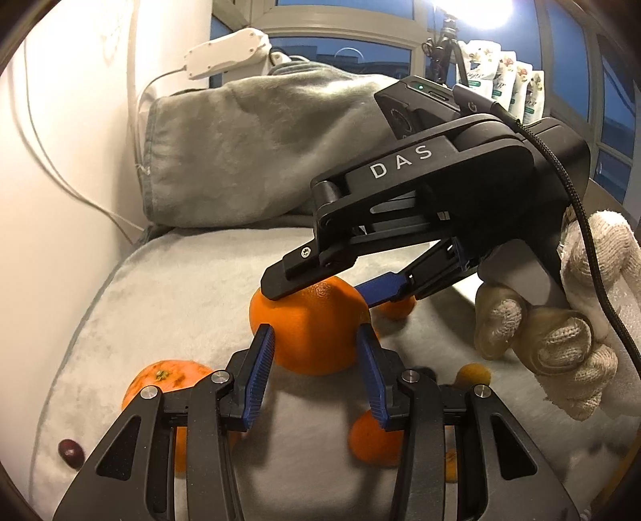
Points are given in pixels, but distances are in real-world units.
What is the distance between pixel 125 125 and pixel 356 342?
379 mm

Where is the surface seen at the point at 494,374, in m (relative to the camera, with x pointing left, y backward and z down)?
(-0.148, -0.148, 0.090)

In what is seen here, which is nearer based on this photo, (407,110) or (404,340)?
(407,110)

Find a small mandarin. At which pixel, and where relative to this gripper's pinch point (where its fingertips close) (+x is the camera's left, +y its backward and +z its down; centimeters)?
[373,441], offset (-2.9, 3.2, 5.3)

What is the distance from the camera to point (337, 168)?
0.079 m

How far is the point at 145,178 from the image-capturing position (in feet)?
0.759

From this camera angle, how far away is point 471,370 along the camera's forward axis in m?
0.138

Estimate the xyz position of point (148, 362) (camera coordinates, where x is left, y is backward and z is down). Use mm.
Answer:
(133, -153, 77)

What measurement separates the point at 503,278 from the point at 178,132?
0.338 metres

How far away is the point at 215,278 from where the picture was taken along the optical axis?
0.776 feet

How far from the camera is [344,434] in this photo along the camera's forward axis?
0.410 ft

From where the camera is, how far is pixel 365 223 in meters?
0.082

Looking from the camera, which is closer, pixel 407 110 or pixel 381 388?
pixel 381 388

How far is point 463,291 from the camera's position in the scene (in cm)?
22.0

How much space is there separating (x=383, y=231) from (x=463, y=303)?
18.4cm

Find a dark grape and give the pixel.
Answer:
(71, 453)

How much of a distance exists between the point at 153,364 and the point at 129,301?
131 millimetres

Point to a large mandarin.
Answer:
(160, 381)

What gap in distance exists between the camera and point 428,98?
0.087 m

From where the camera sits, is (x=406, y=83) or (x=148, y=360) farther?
(x=148, y=360)

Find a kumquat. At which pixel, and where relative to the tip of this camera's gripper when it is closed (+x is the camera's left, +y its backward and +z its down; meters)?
(473, 375), offset (-0.111, -0.004, 0.042)

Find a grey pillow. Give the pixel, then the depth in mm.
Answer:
(248,152), 263 mm
